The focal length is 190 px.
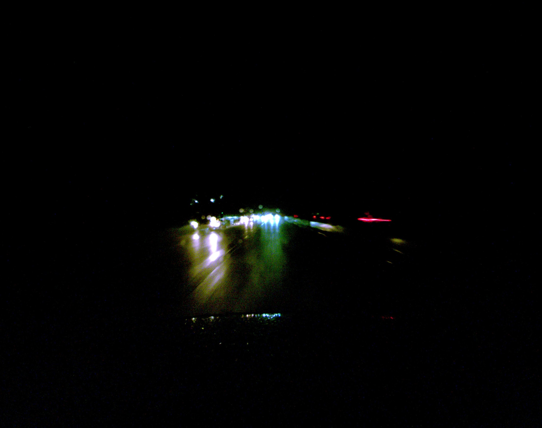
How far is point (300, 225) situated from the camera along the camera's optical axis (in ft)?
79.3

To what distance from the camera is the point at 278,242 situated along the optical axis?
10894mm

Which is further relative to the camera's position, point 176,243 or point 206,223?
point 206,223

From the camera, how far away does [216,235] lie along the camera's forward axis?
52.9 ft

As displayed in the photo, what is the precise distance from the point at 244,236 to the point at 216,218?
7421 millimetres

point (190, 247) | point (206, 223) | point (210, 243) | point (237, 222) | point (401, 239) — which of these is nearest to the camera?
point (401, 239)

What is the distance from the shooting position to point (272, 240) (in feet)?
38.9

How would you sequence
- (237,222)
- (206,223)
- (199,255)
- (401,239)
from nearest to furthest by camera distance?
(401,239) < (199,255) < (206,223) < (237,222)

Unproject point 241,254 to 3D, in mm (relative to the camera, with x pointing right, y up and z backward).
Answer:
(-1292, -1635, -8096)

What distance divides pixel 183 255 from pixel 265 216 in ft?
234

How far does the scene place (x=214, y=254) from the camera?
8.37m

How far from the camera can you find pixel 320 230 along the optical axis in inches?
552

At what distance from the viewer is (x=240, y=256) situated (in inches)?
307

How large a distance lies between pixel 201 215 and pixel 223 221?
356 cm

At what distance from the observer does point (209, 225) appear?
67.7 feet

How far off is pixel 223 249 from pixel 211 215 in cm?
1183

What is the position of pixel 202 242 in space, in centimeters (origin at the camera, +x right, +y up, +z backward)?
(-434, -168, -1194)

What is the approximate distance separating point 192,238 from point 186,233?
506cm

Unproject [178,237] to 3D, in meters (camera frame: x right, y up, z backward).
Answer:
(-7.53, -1.77, -15.38)

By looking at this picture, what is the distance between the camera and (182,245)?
37.2ft

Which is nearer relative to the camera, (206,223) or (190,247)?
(190,247)

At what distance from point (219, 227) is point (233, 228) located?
2281 mm
